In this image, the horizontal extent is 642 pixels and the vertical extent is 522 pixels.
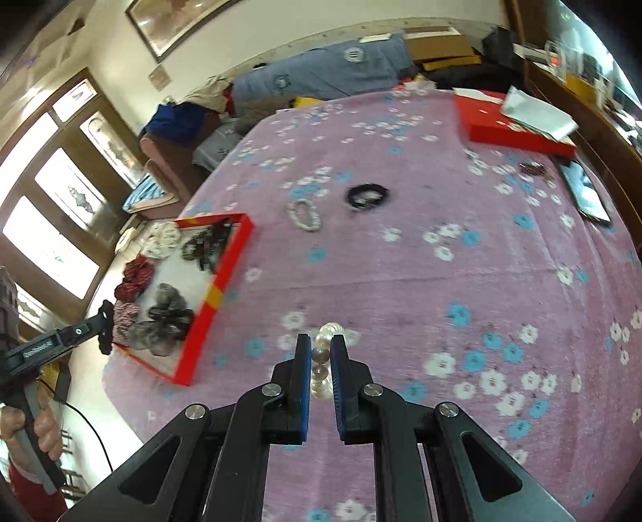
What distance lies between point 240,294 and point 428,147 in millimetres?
382

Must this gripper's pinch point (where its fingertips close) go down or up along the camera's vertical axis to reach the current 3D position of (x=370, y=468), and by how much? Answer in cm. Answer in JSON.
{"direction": "down", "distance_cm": 12.7}

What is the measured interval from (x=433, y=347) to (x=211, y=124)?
218.7 cm

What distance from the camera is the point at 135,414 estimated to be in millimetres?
256

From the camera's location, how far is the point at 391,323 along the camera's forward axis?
22.8 cm

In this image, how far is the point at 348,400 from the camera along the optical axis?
76 mm

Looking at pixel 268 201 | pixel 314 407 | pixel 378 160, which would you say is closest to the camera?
pixel 314 407

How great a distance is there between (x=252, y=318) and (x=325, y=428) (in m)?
0.15

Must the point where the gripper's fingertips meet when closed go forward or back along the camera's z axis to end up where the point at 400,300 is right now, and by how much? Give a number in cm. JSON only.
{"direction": "forward", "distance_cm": 10.8}

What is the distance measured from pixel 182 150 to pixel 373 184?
1826 mm

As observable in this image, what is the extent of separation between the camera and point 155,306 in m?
0.29

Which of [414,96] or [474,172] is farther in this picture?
[414,96]

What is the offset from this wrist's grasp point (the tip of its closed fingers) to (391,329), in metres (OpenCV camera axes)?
(0.070, 0.014, 0.096)

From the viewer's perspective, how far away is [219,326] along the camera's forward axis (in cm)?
29.7

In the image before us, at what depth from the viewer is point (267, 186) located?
43.3 centimetres

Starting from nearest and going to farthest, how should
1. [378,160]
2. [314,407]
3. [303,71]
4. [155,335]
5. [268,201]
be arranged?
[314,407] < [155,335] < [378,160] < [268,201] < [303,71]

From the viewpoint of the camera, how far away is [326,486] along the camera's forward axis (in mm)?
160

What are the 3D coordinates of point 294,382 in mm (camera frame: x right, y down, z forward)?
(-8, 38, 83)

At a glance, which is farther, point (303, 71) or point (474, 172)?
point (303, 71)

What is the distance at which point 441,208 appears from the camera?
27.7cm

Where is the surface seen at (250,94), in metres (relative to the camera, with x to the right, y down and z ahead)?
(-0.523, -1.444, 1.502)

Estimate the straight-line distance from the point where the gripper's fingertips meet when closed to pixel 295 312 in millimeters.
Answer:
144

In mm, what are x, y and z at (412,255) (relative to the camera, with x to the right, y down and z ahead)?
(106, -23, 258)

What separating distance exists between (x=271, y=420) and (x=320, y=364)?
0.191 ft

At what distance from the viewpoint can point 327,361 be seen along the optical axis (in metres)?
0.12

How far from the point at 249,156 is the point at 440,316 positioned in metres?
0.55
